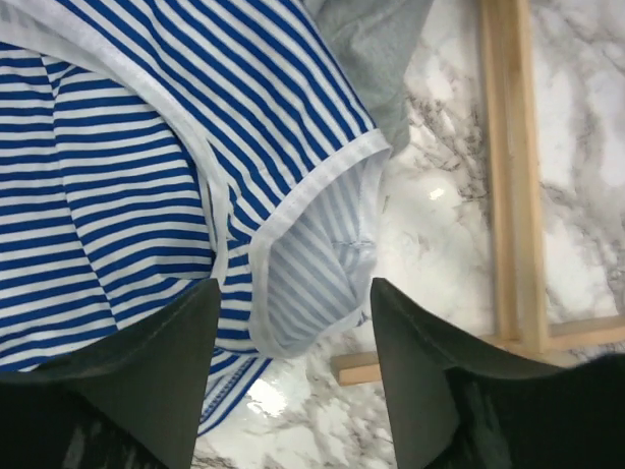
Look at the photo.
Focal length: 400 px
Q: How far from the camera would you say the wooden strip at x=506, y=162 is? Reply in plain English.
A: Measured from the camera, the wooden strip at x=506, y=162 is 11.2 inches away.
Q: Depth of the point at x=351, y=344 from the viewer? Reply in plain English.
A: The camera is separated from the point at x=351, y=344 by 11.3 inches.
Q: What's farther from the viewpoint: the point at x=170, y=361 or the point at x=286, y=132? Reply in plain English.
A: Given the point at x=170, y=361 and the point at x=286, y=132, the farther one from the lens is the point at x=286, y=132.
